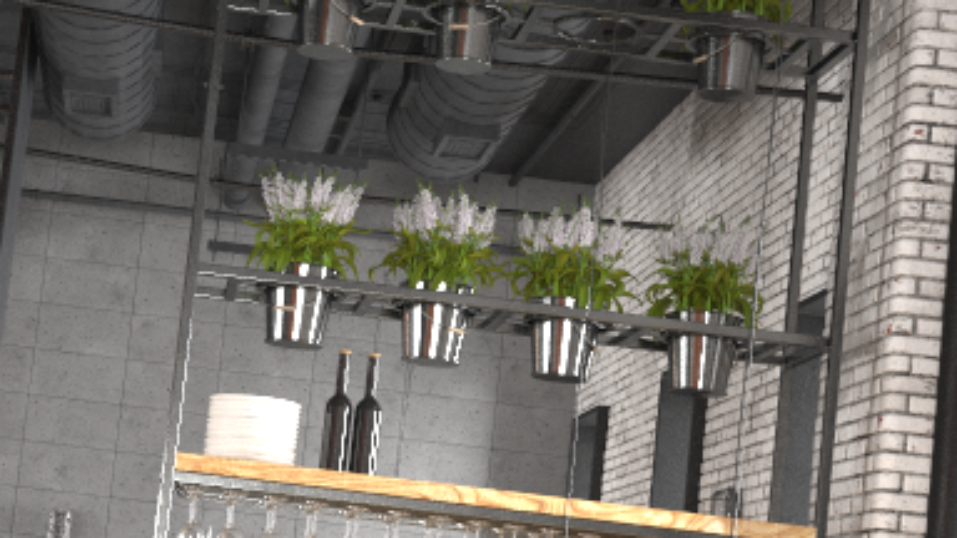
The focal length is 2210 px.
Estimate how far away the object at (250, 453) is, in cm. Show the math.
Endpoints: (205, 454), (295, 455)
Physical size ≈ 32.7 cm
Size in pixels = √((295 - 205)² + (455 - 454)²) = 90 px
Depth = focal length × physical size / size in pixels = 2210 × 32.7 / 90 = 803.0 cm
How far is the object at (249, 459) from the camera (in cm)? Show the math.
Endpoints: (204, 458), (291, 452)
Physical size ≈ 31.9 cm
Size in pixels = √((291 - 204)² + (458 - 452)²) = 87 px
Depth = focal length × physical size / size in pixels = 2210 × 31.9 / 87 = 810.3 cm
